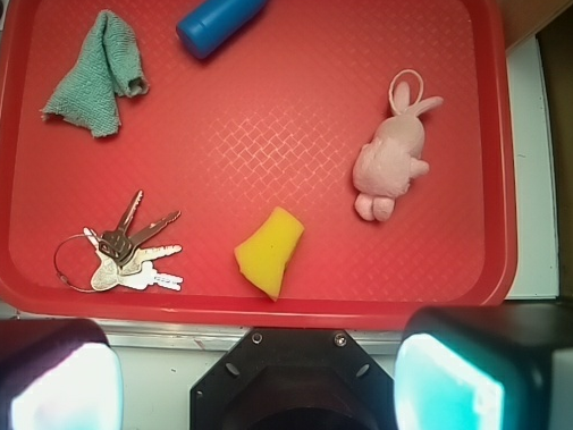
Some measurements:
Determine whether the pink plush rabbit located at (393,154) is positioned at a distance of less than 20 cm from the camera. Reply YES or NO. NO
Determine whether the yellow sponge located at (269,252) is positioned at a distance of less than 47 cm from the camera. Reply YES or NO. YES
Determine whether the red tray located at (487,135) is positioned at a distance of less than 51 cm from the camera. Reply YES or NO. YES
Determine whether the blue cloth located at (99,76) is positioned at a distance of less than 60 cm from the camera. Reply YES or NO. YES
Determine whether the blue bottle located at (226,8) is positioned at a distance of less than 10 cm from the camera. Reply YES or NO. NO
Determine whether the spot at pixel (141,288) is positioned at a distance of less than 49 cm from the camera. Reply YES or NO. YES
